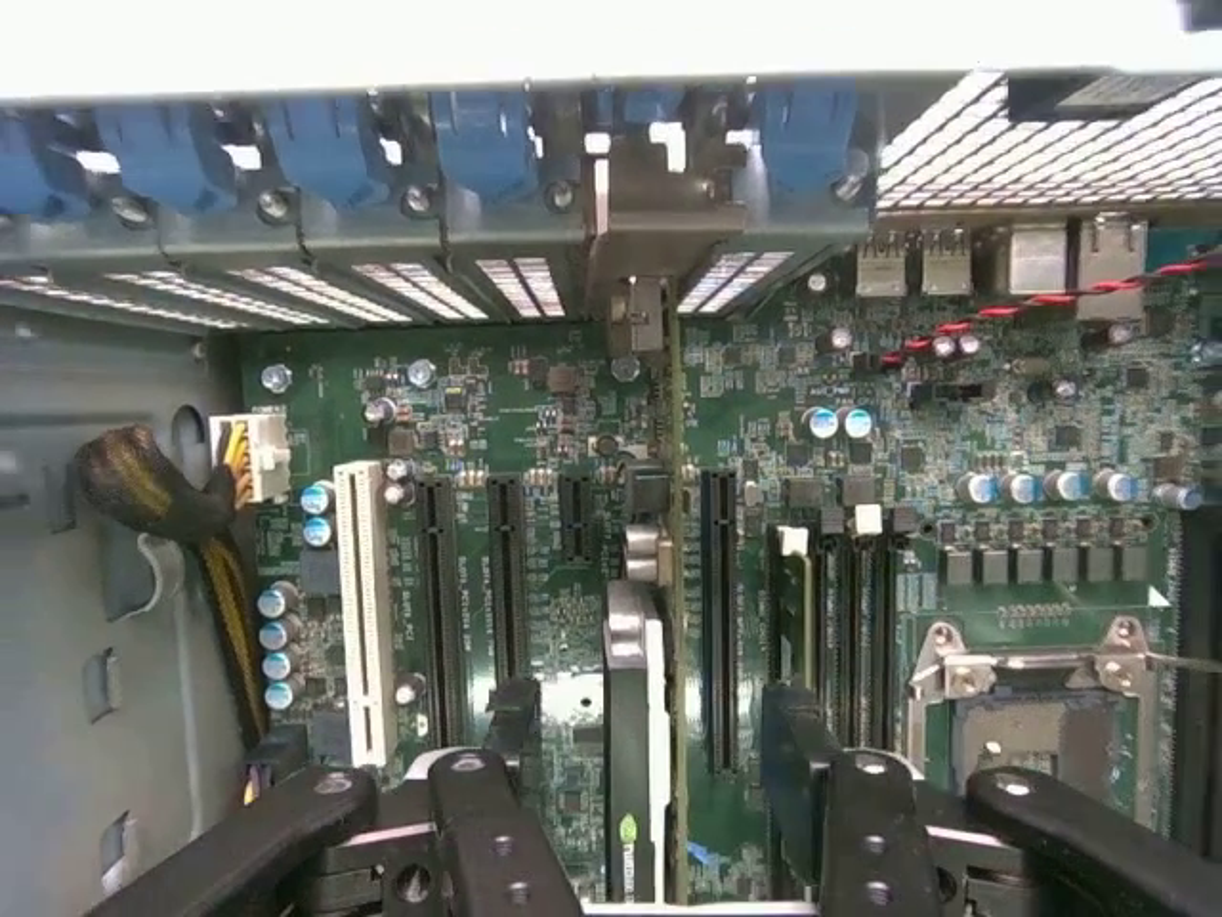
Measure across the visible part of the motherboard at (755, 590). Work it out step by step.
Actual size ≈ 26.9 cm
Edge pixels: (267, 623), (1177, 563)
Size in pixels = √((1177 - 267)² + (623 - 563)²) = 912 px
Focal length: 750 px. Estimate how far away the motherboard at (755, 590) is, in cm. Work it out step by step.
Depth = focal length × actual size / size in pixels = 750 × 26.9 / 912 = 22.1 cm
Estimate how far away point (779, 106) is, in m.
0.092
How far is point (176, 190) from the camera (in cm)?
9.7
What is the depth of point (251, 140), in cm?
10.1
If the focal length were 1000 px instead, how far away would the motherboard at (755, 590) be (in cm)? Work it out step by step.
Depth = focal length × actual size / size in pixels = 1000 × 26.9 / 912 = 29.5 cm
